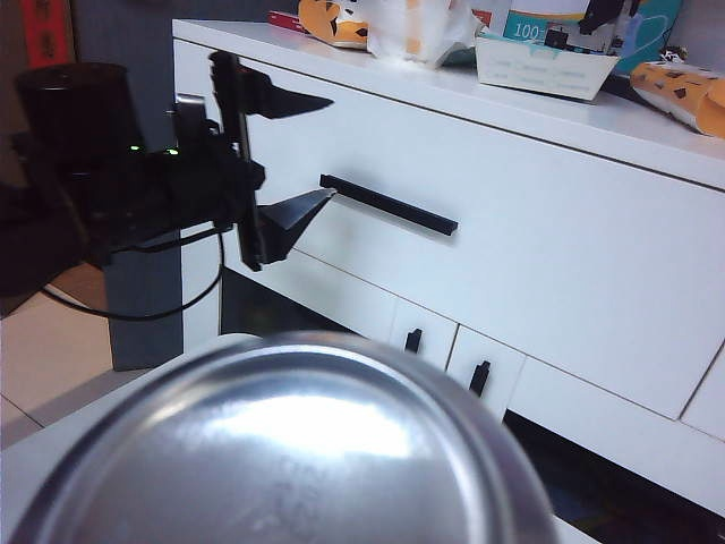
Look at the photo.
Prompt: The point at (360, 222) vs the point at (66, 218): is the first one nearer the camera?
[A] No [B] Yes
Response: A

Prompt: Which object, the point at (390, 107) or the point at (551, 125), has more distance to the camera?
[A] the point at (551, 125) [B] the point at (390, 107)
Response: B

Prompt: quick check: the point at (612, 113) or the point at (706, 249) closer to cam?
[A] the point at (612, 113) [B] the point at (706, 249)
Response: B

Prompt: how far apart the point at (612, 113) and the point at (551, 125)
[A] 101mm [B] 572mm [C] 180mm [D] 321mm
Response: A

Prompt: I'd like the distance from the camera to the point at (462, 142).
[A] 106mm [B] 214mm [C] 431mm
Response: C

